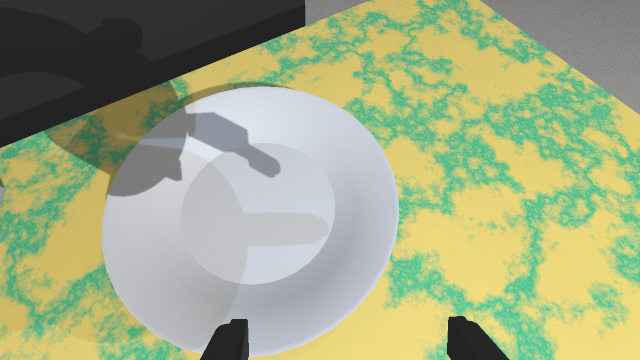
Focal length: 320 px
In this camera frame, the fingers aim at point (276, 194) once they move up.
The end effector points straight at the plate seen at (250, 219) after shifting 6 cm left and 0 cm up.
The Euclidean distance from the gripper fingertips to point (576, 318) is 20 cm.
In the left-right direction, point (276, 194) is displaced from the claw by 4 cm left.
